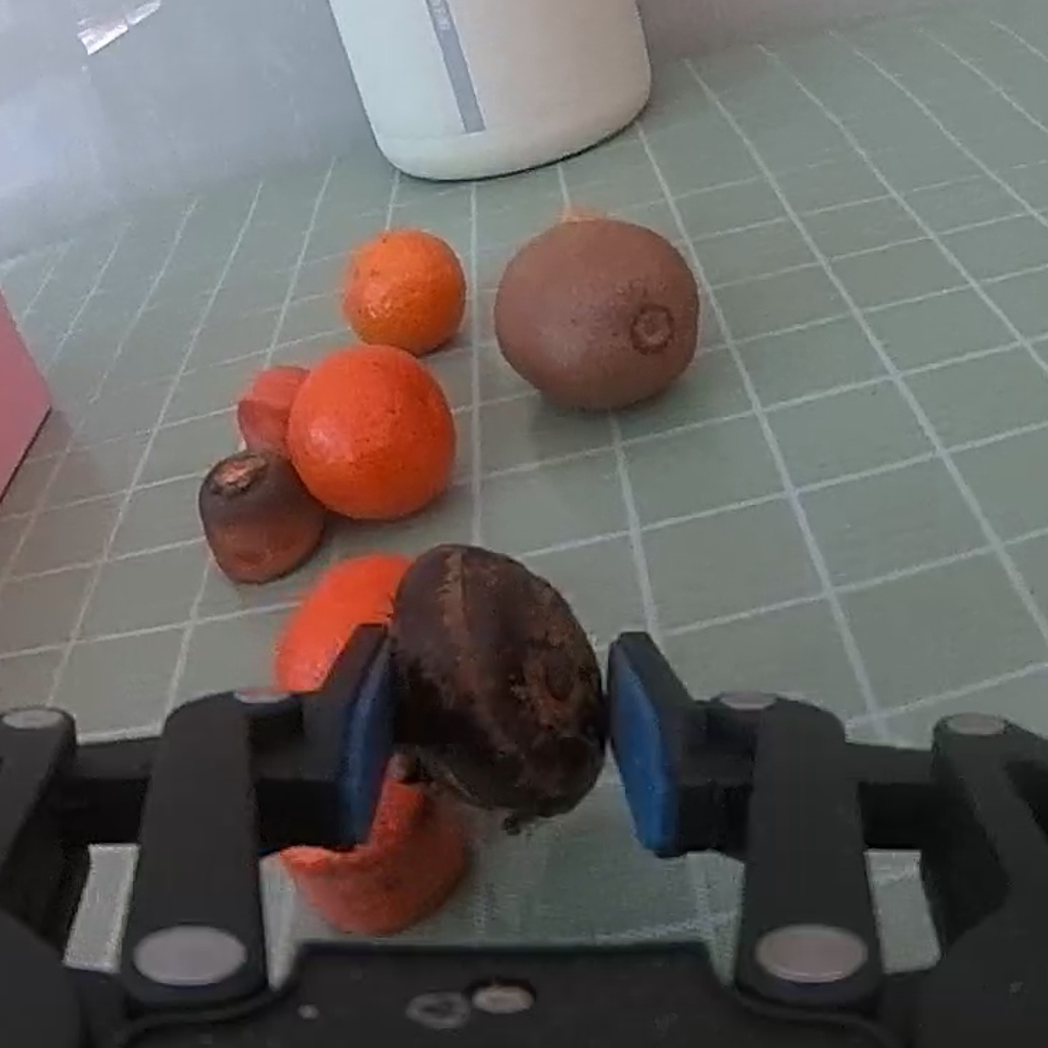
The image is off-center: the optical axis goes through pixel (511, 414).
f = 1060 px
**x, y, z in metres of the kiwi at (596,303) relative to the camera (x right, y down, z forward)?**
[0.021, -0.023, 0.245]

